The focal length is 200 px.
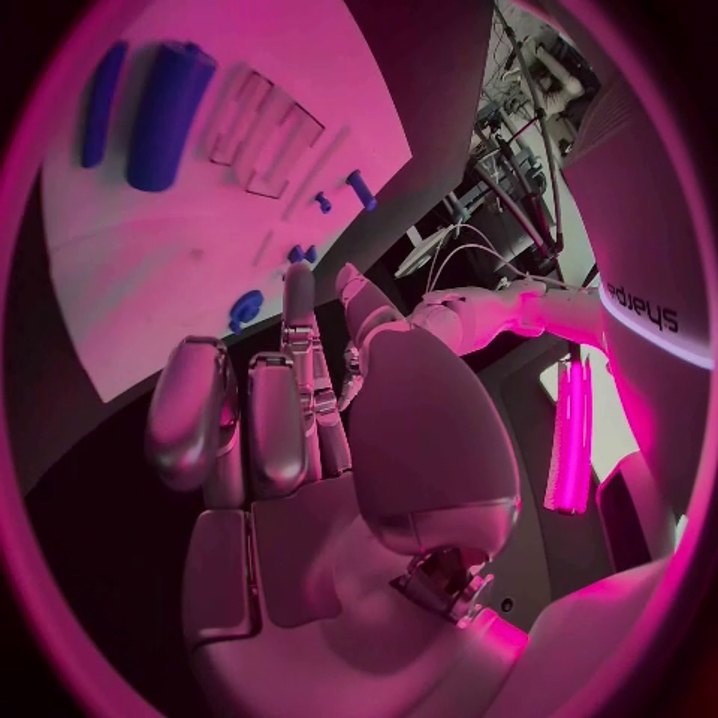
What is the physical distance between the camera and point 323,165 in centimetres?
17.0

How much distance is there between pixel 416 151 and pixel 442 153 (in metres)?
0.10

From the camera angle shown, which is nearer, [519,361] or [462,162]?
[462,162]

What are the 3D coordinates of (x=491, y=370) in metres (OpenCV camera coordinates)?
(2.090, 0.140, 2.637)

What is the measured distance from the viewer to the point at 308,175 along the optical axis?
0.17m

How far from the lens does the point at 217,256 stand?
0.575ft

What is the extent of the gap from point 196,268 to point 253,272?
0.320 feet

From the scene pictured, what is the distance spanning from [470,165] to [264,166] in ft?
2.09

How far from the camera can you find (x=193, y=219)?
11.9cm

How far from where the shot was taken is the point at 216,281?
20.4 centimetres

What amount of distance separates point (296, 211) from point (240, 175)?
10.0 cm

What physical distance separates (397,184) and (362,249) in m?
0.21

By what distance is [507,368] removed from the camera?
2.36m

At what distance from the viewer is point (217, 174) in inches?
4.20

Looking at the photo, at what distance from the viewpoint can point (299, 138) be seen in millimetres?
118

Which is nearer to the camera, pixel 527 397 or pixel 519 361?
pixel 527 397

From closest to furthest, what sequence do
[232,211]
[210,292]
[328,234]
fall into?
[232,211]
[210,292]
[328,234]

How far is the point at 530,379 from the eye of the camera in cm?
189.6

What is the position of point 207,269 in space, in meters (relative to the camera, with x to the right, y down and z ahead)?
(-0.160, -0.078, 0.177)

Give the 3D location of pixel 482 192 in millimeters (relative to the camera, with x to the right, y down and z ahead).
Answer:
(814, -845, 952)

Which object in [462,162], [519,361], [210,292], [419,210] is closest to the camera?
[210,292]

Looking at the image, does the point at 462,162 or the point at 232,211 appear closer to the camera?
the point at 232,211

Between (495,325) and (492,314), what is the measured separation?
20 millimetres
